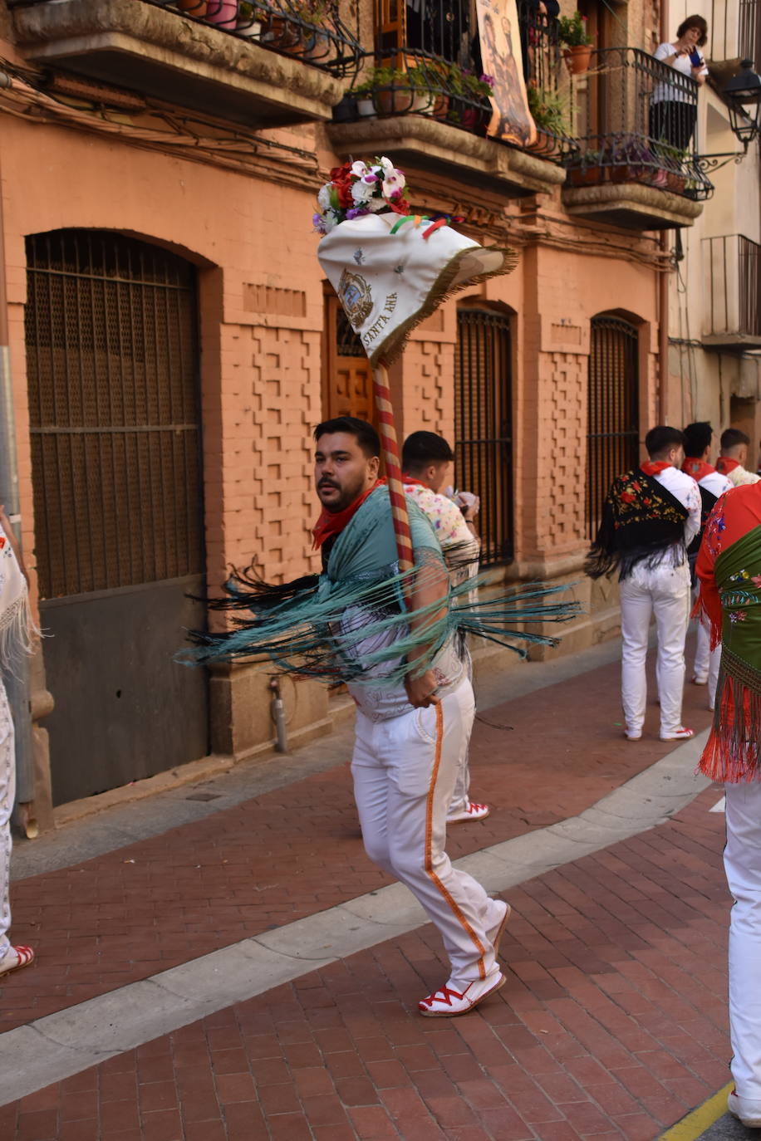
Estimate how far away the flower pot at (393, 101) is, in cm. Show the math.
Edges: (372, 95), (413, 95)
Real size ≈ 30.9 cm
Size in the image = 413 − 372 = 41 px
Focal length ≈ 1260 px
Depth = focal length × real size ÷ size in the image = 1260 × 30.9 ÷ 41 = 949.6 cm
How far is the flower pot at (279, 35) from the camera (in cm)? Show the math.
Edges: (261, 36), (302, 36)
Real size ≈ 26.1 cm
Size in the image = 302 − 261 = 41 px
Depth = focal length × real size ÷ size in the image = 1260 × 26.1 ÷ 41 = 802.1 cm
